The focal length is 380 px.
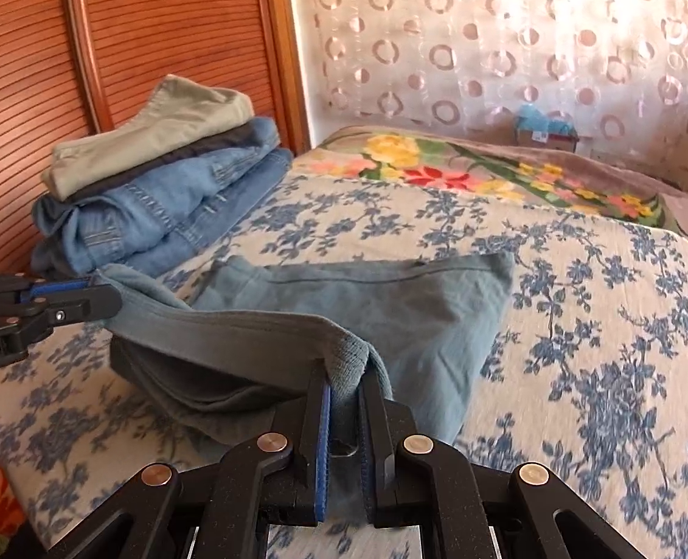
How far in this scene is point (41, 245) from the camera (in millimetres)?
314

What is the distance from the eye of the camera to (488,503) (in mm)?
63

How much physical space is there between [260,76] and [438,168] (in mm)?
696

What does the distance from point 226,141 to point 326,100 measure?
2071mm

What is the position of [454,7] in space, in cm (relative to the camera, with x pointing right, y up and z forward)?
(57.5, 140.4, 150.6)

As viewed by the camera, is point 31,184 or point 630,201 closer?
point 31,184

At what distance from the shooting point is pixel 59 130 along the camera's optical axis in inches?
25.06

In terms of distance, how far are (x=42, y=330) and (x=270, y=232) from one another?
265 mm

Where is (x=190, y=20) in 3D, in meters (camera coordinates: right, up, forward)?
(-0.442, 0.742, 0.823)

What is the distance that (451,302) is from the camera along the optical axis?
0.23 m

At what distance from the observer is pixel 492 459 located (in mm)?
171

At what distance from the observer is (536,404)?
19.1 cm

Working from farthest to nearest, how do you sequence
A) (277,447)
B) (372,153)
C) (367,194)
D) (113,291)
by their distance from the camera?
(372,153) → (367,194) → (113,291) → (277,447)

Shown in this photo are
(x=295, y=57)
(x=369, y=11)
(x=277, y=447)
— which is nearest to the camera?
(x=277, y=447)

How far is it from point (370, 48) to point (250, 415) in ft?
7.23

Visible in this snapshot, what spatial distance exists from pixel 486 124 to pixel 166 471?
2.14 metres

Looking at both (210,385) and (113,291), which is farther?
(113,291)

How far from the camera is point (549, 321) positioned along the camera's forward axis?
0.788ft

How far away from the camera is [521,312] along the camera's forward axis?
251 mm

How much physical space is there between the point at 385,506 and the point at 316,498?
0.045 ft

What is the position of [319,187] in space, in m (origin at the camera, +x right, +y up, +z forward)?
(-0.030, 0.114, 0.452)

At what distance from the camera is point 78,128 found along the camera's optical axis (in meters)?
0.68

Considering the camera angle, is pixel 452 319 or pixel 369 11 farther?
pixel 369 11
